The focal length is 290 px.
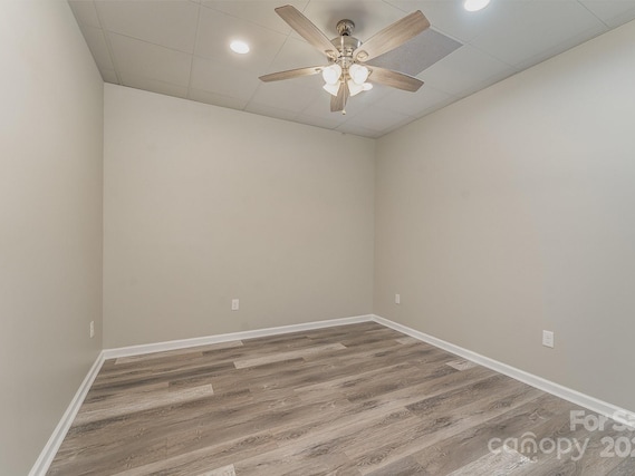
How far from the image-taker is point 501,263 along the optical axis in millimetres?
2557

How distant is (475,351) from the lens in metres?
2.76

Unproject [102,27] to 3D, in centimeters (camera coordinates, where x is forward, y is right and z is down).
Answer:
(207, -149, -146)

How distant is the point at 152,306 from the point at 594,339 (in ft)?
12.3

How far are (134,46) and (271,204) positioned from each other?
1863mm

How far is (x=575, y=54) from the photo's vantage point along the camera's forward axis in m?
2.08

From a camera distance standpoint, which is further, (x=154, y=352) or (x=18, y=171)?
(x=154, y=352)

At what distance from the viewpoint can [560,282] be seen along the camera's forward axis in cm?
215

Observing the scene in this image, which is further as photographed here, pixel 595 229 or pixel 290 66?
pixel 290 66

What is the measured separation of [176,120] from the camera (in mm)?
3086

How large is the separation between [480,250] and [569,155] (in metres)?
1.03

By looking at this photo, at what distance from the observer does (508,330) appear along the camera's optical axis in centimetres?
250

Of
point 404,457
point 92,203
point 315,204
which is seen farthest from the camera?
point 315,204

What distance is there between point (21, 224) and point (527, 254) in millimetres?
3232

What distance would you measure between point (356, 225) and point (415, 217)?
0.89 meters

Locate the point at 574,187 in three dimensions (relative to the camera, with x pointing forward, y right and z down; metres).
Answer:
(2.08, 1.92, -0.37)

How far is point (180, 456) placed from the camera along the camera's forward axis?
5.20 ft

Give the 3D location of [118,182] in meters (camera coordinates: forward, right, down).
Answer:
(2.87, -1.91, -0.54)

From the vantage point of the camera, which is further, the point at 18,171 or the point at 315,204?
the point at 315,204

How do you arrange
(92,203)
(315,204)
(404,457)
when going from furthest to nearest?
(315,204) > (92,203) > (404,457)

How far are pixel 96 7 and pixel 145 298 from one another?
235 centimetres

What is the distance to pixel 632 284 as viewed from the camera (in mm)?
1800

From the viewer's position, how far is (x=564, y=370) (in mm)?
2115
